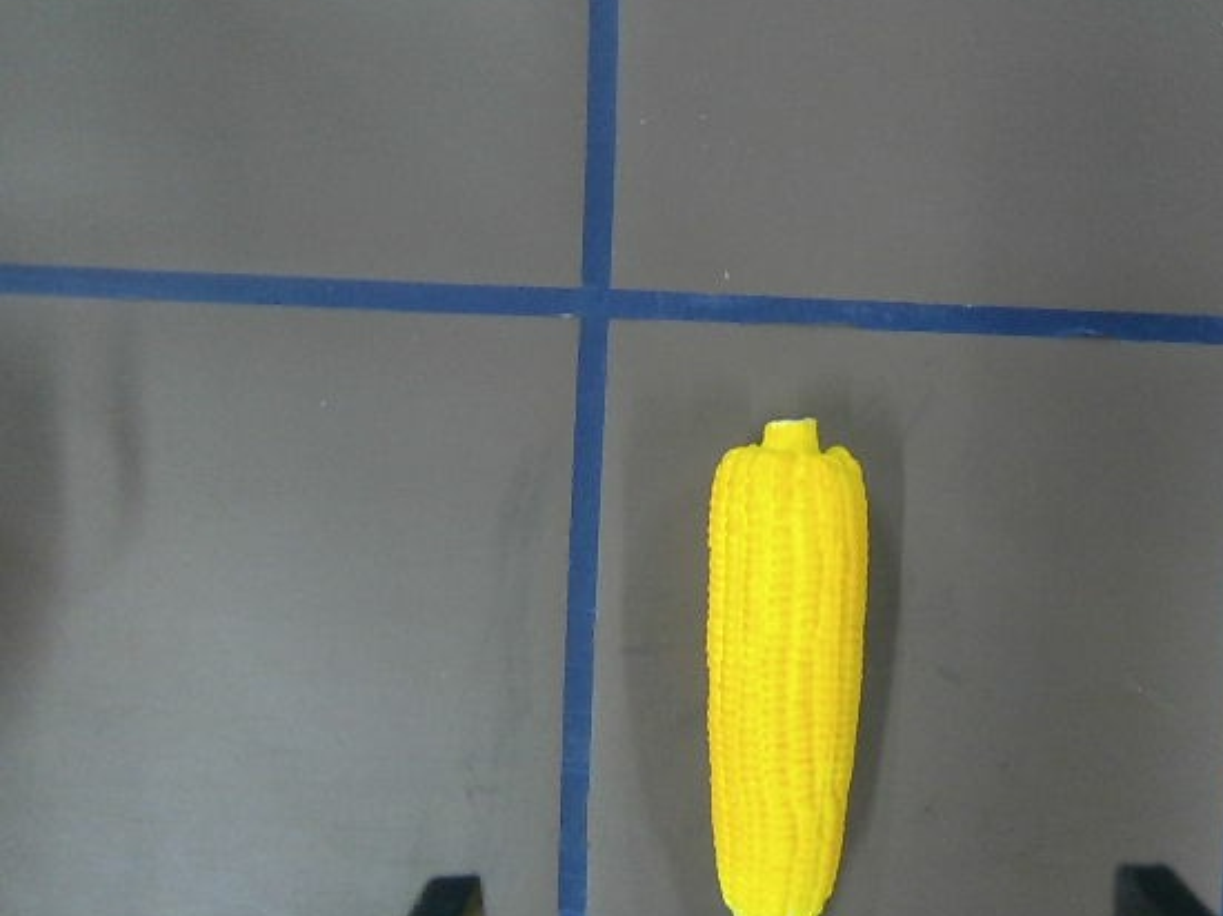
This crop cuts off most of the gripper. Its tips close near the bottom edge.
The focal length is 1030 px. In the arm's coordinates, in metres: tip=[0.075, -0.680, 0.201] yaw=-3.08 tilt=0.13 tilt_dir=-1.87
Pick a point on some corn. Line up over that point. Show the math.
Corn: at (788, 530)
Where the gripper would land: (736, 717)
Offset right in the image ~ 0.017 m
Offset up in the image ~ 0.058 m
Image right, in the arm's axes = (cos(yaw), sin(yaw)) = (cos(-3.08), sin(-3.08)) = (-0.998, -0.062)
Image up, in the arm's axes = (-sin(yaw), cos(yaw)) = (0.062, -0.998)
Move = offset right * image right + offset up * image up = 0.017 * (-0.998, -0.062) + 0.058 * (0.062, -0.998) = (-0.013, -0.059) m
Goal = tip + move = (0.075, -0.680) + (-0.013, -0.059) = (0.062, -0.739) m
Length of the move = sqrt((-0.013)**2 + (-0.059)**2) = 0.060 m
Lined up already (within 0.02 m)? 0.060 >= 0.02, so no
